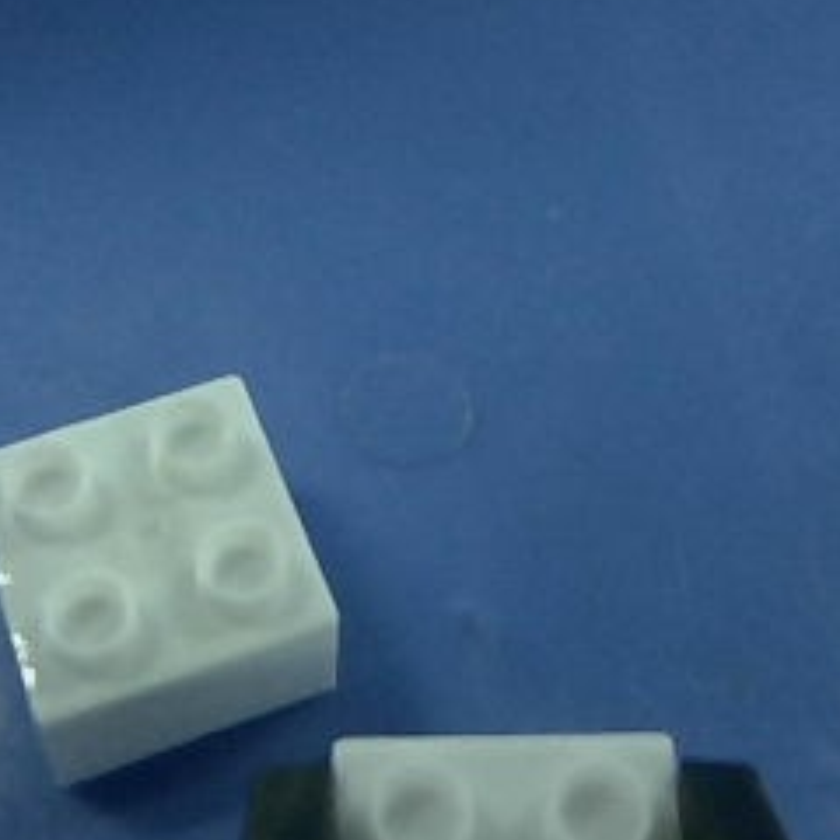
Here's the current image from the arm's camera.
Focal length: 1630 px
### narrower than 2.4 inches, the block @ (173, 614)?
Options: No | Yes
Yes

